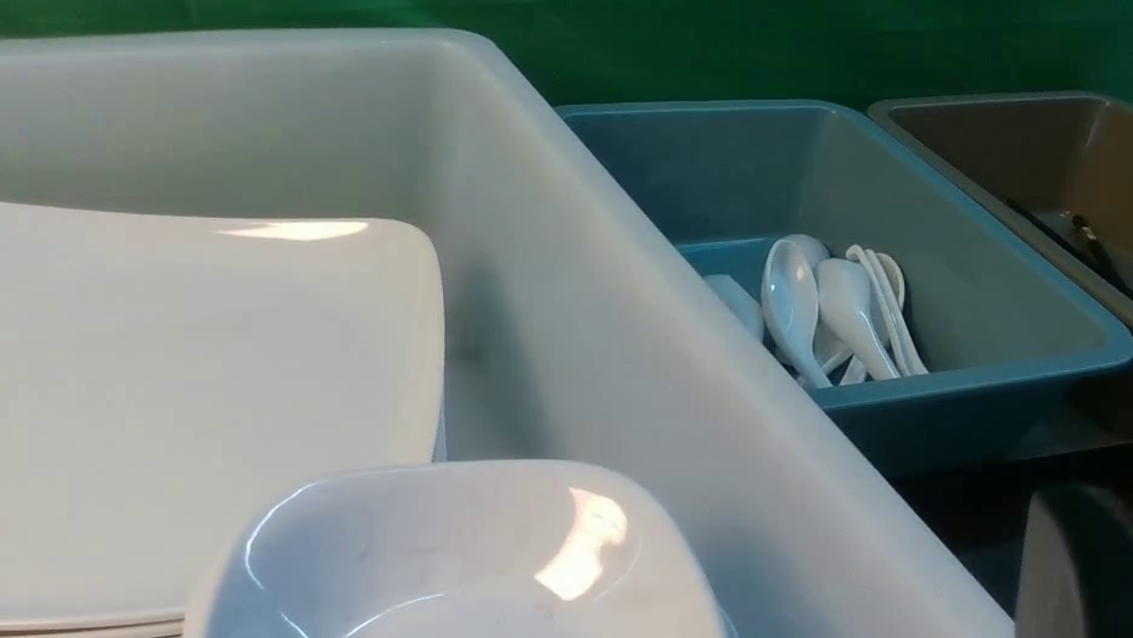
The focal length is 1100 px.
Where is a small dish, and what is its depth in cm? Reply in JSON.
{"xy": [476, 585], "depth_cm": 31.0}
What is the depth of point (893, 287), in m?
0.66
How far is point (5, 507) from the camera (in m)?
0.38
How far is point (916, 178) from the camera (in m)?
0.67
